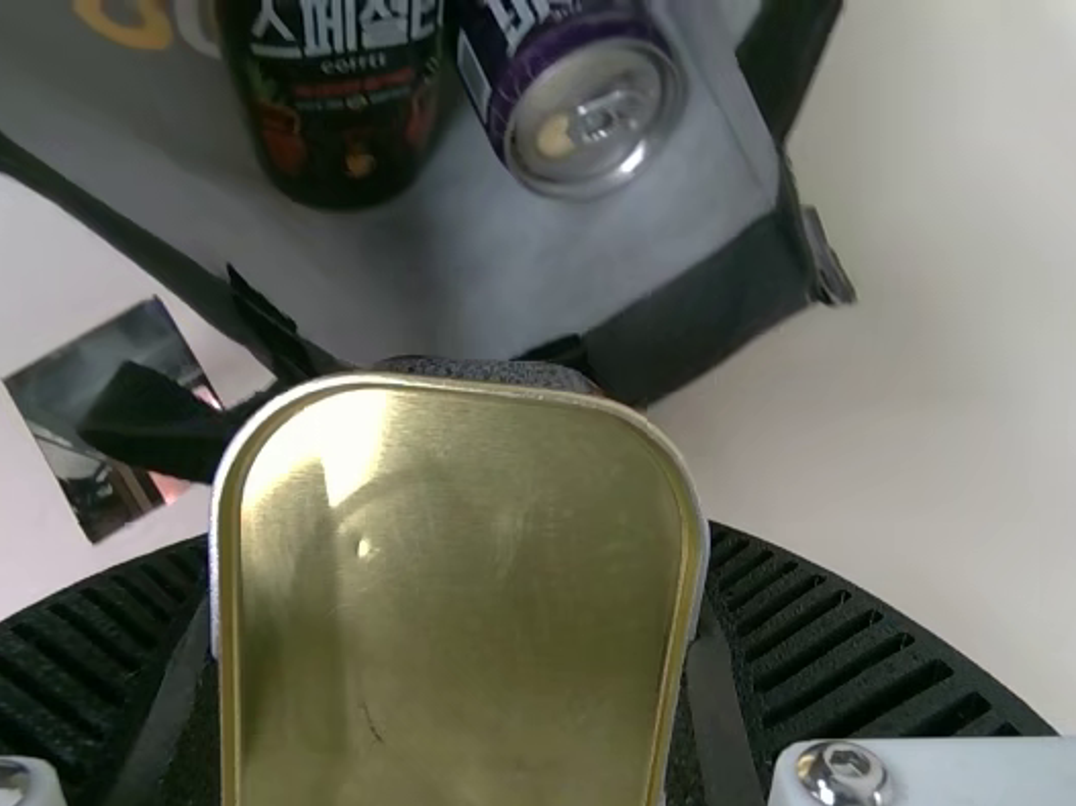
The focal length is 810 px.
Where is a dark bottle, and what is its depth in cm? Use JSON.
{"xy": [335, 90], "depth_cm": 22.8}
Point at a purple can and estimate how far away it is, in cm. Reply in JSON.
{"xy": [578, 105], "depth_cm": 22.2}
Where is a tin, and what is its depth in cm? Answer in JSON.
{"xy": [458, 696], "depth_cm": 9.7}
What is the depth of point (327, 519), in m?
0.09
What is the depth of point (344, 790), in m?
0.10
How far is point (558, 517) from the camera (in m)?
0.09
